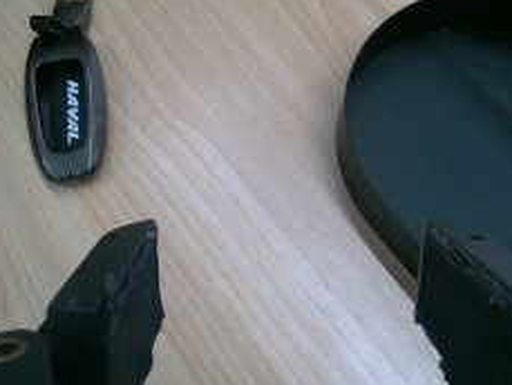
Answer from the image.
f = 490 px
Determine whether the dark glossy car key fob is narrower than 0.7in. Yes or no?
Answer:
No.
